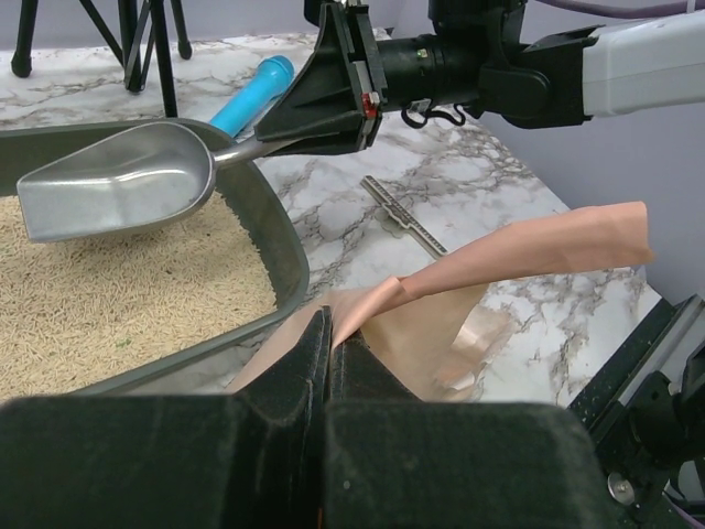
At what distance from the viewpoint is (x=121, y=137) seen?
32.4 centimetres

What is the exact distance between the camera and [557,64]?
30.0 cm

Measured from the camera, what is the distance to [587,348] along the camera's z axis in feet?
1.764

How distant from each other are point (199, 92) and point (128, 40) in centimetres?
11.1

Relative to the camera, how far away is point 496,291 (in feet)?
1.783

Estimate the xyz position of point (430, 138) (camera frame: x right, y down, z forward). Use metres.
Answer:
(0.120, -0.211, 0.691)

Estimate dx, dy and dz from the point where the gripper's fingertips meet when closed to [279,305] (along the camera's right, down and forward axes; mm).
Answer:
(-67, 16, 269)

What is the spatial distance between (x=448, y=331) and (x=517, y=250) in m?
0.055

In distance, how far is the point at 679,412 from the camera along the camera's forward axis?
1.389 feet

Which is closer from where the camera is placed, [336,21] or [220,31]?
[336,21]

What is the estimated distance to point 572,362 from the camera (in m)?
0.517

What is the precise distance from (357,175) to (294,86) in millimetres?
257

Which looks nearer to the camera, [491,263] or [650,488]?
[491,263]

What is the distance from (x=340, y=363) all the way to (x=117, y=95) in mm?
568

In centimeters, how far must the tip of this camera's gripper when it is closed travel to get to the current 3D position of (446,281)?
4.4

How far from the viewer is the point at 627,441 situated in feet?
1.520

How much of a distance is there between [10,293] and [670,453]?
636 millimetres

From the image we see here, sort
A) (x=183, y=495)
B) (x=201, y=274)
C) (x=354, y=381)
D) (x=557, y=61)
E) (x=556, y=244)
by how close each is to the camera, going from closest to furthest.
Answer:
1. (x=183, y=495)
2. (x=354, y=381)
3. (x=556, y=244)
4. (x=557, y=61)
5. (x=201, y=274)

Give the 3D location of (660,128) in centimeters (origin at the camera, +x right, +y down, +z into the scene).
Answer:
(44.1, -20.5, 61.7)

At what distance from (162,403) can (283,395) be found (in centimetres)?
4.8

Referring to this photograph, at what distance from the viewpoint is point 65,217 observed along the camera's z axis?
1.021 ft

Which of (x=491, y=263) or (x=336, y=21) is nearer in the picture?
(x=491, y=263)

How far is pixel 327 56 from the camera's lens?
333 mm

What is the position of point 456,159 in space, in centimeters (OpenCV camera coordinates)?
(16.0, -17.5, 68.1)

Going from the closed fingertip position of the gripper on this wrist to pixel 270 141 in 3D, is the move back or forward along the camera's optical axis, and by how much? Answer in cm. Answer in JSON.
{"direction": "forward", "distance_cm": 17.8}

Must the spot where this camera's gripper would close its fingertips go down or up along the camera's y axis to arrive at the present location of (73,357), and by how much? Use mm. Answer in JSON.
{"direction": "down", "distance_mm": 51}

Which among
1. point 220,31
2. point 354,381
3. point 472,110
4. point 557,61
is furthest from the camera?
point 220,31
